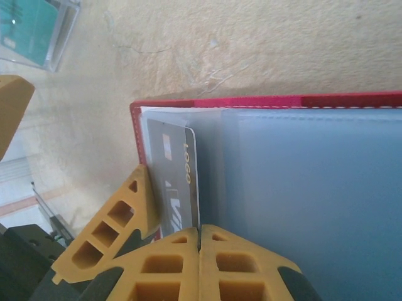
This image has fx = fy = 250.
Operator: does the camera sit more than 2.4 in from the grey credit card @ (173, 181)
Robot: yes
Operator: Measure how far the point at (307, 236) and the grey credit card @ (173, 181) are from each other. Measure in inches.
Robot: about 2.2 in
Operator: How far away does the card holder @ (302, 188) sit from the point where this was shot? Measure in inches.
Robot: about 2.7 in
Operator: Depth to the point at (291, 275), please. Measure in inches.
Robot: about 2.4 in
